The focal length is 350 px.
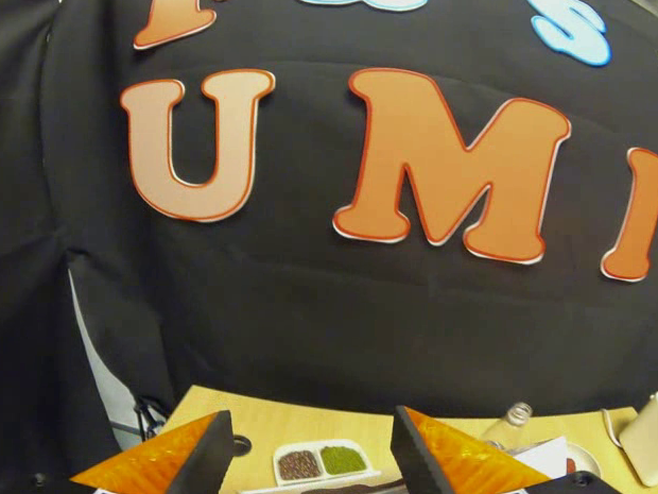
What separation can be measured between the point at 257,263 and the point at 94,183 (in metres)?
0.452

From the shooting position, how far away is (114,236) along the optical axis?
685 millimetres

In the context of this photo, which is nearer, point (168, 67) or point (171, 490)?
point (171, 490)

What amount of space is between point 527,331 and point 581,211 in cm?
27.4

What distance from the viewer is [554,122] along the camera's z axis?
436 millimetres

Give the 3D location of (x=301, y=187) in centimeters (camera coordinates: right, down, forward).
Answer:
(-4.3, -11.0, 54.2)

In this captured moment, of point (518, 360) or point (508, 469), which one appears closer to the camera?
point (508, 469)

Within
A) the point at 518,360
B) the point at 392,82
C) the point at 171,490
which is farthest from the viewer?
the point at 518,360

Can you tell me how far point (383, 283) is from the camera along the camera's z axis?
0.572m

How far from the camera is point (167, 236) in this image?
0.628 meters

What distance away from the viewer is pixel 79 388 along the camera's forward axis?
65.3cm

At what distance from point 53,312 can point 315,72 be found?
790 mm

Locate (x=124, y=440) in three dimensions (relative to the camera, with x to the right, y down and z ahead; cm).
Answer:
(-70.1, 73.9, 82.8)

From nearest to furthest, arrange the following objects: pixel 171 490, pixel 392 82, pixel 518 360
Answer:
pixel 171 490
pixel 392 82
pixel 518 360

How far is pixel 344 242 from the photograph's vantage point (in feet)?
1.840

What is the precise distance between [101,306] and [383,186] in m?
0.733

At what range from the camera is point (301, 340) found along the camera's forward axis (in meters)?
0.637

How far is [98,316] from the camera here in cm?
69.9

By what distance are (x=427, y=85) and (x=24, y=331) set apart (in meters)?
0.935

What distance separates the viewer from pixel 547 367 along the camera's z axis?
565 mm

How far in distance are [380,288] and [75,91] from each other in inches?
32.37

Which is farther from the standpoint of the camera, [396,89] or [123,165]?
[123,165]

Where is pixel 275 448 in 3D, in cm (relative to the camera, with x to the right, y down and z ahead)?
(-8.8, 39.3, 48.4)
